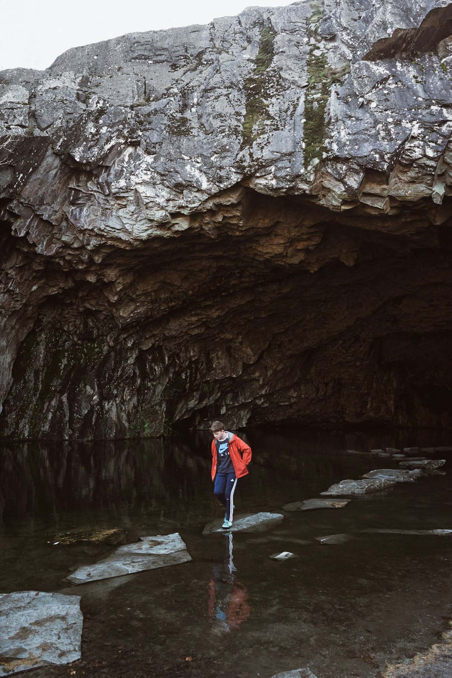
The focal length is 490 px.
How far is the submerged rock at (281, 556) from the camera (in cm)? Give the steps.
Edge pixels: (271, 558), (294, 553)
Actual size ~ 25.7 cm
Apparent size = sqrt((294 - 271)**2 + (558 - 553)**2) = 24 px
Depth = focal length * actual size / apparent size = 490 * 25.7 / 24 = 524.7 cm
